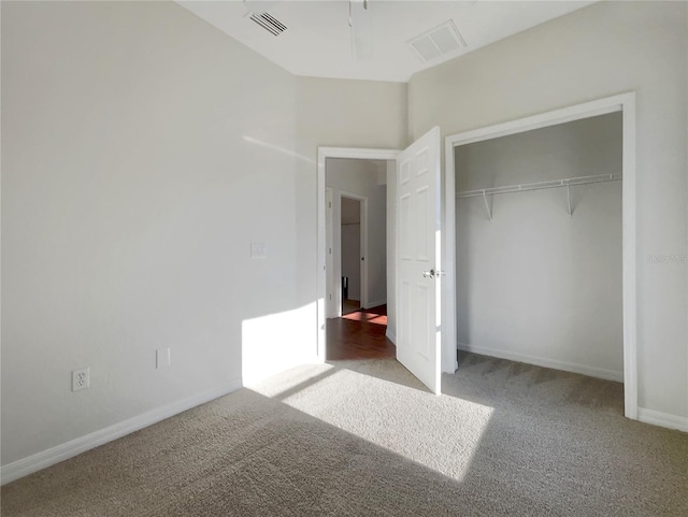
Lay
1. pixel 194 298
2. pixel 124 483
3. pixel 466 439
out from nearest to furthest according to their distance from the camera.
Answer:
pixel 124 483 → pixel 466 439 → pixel 194 298

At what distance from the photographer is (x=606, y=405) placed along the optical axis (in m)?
2.24

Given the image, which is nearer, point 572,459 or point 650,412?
point 572,459

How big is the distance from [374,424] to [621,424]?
1.51 metres

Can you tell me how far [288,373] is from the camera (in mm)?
2867

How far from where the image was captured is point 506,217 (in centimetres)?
320

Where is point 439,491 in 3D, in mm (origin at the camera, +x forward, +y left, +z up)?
(1444, -420, -1029)

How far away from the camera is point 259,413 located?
2170 millimetres

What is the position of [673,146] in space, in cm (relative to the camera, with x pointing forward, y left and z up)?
(193, -194, 66)

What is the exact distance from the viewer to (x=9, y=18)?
4.98 feet

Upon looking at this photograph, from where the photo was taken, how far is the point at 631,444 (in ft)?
5.88

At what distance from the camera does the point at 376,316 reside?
531cm

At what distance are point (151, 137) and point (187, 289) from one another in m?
1.00

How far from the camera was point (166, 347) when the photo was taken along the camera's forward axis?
2.12m

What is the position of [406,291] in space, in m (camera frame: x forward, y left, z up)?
(2.97, -0.57, -0.30)

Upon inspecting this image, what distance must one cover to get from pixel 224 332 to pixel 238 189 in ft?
3.61

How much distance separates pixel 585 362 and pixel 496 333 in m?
0.74

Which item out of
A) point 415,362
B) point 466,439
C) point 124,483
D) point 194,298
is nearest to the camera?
point 124,483

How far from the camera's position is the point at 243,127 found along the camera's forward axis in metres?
2.60

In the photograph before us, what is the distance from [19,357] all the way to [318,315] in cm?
206

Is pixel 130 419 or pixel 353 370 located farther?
pixel 353 370

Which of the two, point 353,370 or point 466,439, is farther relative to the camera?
point 353,370

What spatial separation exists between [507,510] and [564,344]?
6.77 ft
